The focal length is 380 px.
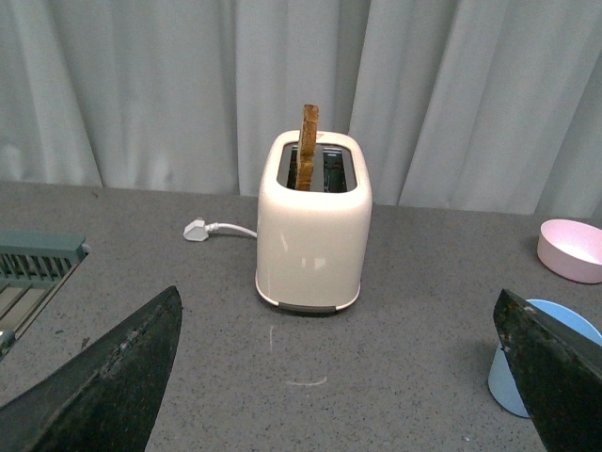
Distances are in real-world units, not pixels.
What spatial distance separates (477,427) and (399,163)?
0.439 metres

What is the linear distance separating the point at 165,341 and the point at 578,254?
710mm

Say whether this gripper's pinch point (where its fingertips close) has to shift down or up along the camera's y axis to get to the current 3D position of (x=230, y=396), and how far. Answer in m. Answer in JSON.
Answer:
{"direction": "down", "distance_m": 0.144}

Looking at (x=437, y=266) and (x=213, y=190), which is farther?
(x=213, y=190)

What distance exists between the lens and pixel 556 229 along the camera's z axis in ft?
2.022

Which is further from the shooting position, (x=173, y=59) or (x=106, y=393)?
(x=173, y=59)

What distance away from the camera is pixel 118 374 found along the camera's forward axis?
0.070 metres

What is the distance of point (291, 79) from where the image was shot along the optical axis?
59.0 centimetres

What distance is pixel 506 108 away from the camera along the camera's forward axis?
604 mm

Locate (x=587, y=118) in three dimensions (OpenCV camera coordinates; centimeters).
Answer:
(47.7, -18.8, 61.9)

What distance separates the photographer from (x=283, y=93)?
0.604m

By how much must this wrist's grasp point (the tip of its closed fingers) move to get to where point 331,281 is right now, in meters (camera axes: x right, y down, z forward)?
(0.025, 0.038, 0.328)

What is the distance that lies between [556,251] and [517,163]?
0.180 meters

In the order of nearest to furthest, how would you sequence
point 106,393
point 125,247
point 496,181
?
point 106,393 → point 125,247 → point 496,181

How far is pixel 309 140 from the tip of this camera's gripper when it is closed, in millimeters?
296

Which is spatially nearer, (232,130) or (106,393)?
(106,393)

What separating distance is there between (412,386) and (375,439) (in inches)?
2.89

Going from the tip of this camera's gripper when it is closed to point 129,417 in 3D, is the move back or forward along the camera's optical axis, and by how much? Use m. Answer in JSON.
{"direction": "back", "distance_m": 0.027}

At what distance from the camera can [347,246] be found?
1.333 feet

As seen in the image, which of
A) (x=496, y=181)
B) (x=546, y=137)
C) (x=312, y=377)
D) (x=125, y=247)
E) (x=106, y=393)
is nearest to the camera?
(x=106, y=393)

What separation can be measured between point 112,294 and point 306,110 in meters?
0.333

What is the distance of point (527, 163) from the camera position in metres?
0.653

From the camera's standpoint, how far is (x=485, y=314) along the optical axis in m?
0.482

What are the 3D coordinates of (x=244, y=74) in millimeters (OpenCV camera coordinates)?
(-89, -246, 589)

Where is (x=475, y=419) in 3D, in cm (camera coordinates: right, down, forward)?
(17.0, 18.3, 36.2)

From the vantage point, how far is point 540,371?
8.2cm

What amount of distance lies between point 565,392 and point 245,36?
0.597 m
